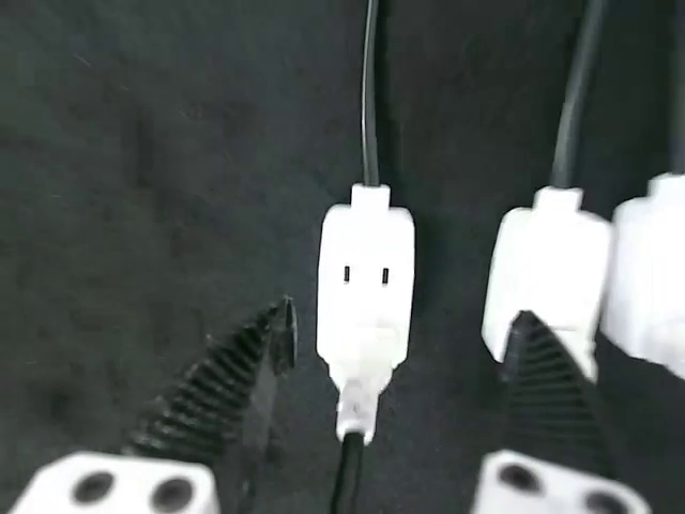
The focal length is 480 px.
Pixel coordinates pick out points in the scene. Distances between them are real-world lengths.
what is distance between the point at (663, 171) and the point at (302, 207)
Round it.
12 cm
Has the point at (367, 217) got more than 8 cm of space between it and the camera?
yes
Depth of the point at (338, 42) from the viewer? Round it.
14 cm
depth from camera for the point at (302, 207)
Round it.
16 cm
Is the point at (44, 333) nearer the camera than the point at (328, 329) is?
no
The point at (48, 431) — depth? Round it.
20 cm
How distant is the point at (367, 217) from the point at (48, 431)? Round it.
16 cm
